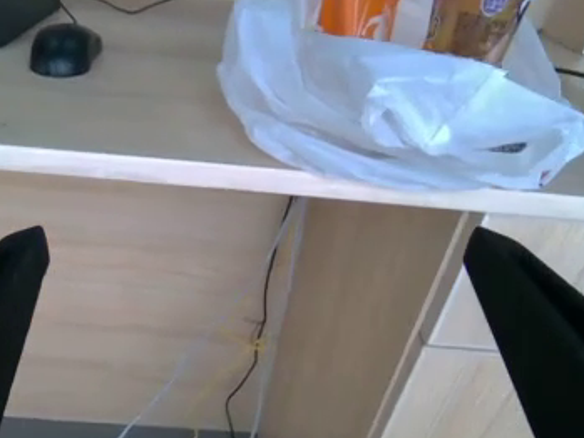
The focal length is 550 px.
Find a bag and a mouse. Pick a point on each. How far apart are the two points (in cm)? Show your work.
Bag: pixel (390, 114), depth ≈ 26.0 cm
Mouse: pixel (66, 45), depth ≈ 45.0 cm
Offset across the image ≈ 23.7 cm
Depth offset = 45.0 − 26.0 = 19.0 cm
Straight-line distance = √(offset across the image² + depth offset²) = √(23.7² + 19.0²) = 30.4 cm
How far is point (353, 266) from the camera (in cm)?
61.6
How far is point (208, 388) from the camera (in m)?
1.13
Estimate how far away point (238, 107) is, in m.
0.38
